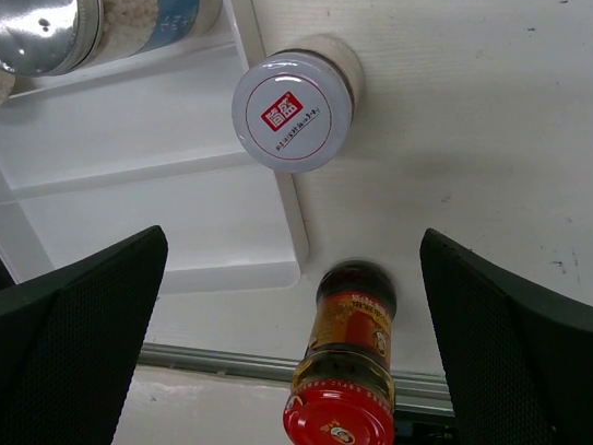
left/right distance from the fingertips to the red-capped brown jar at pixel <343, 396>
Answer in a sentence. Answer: Lining my fingers up with the red-capped brown jar at pixel <343, 396> takes a sideways move of 2.5 centimetres to the right.
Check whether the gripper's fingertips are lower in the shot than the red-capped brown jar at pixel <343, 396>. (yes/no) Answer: No.
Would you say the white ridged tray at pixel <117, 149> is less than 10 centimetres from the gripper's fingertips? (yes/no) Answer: no
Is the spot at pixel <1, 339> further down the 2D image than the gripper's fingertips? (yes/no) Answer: Yes.
